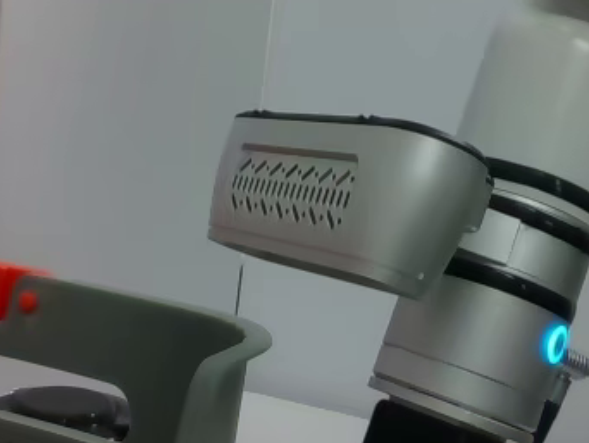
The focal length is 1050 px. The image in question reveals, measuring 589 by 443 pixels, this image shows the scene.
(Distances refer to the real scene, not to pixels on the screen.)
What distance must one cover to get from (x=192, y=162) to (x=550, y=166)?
1.700 feet

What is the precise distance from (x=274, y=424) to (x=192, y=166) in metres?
0.224

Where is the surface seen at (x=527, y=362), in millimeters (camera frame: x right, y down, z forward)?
(81, 49, 367)

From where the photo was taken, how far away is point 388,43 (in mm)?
920

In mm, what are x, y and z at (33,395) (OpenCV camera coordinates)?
(-123, 82, 499)

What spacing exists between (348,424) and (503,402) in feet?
1.777

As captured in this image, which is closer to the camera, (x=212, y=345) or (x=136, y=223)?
(x=212, y=345)

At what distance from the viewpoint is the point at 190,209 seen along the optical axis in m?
0.876

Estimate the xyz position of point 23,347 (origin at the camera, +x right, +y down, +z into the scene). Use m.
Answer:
(-0.113, 0.052, 0.441)

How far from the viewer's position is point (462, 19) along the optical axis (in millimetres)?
895

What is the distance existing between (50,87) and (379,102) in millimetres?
340

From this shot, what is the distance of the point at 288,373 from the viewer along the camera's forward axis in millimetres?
967

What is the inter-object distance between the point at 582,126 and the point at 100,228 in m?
0.444

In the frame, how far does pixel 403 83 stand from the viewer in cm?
91.7

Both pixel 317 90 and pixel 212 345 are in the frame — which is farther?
pixel 317 90

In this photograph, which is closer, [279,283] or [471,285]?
[471,285]

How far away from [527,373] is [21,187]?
1.300ft

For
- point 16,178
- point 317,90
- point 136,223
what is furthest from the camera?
point 317,90

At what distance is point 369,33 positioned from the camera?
0.926 metres

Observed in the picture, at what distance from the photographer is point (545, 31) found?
0.395 m

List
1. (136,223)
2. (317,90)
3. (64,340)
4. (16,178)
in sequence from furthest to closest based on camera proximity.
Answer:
(317,90), (136,223), (16,178), (64,340)

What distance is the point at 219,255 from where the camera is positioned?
0.941 metres

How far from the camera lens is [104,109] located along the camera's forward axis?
737 mm
